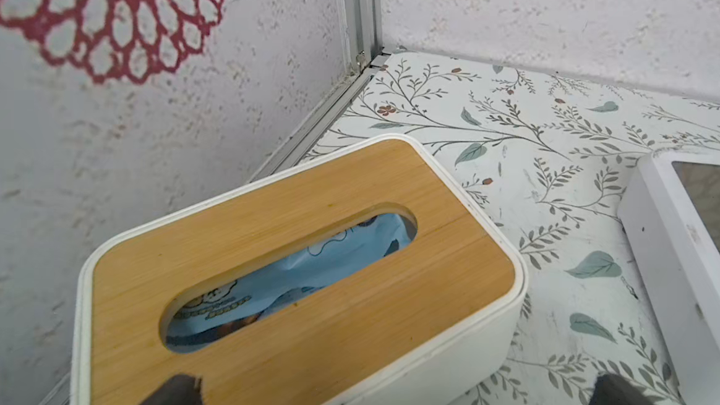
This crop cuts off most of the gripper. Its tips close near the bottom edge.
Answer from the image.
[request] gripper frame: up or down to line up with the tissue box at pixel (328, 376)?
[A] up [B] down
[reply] B
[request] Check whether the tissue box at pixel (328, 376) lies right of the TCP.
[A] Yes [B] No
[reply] B
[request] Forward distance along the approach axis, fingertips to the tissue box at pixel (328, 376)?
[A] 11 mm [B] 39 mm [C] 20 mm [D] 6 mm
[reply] B
